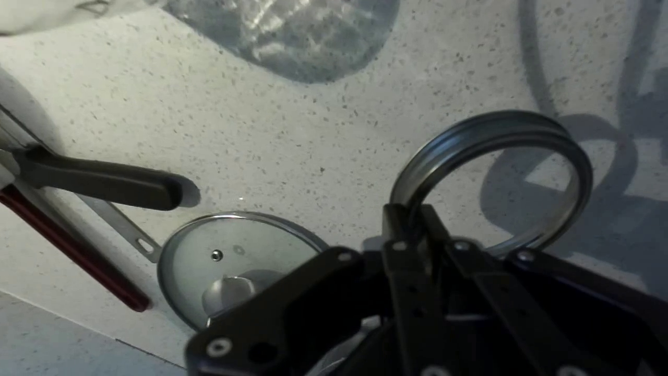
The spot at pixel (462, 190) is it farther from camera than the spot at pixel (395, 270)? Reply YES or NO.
YES.
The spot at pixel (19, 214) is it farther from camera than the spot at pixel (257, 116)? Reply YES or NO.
YES.
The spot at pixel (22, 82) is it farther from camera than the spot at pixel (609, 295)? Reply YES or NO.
YES.
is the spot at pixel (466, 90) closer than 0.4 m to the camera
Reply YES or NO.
YES.
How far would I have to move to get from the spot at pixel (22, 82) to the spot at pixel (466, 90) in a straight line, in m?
Straight line: 0.313 m.
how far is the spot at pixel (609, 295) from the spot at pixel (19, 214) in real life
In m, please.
It comes to 0.405 m.
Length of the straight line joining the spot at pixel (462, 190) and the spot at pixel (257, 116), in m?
Best guess: 0.157 m.
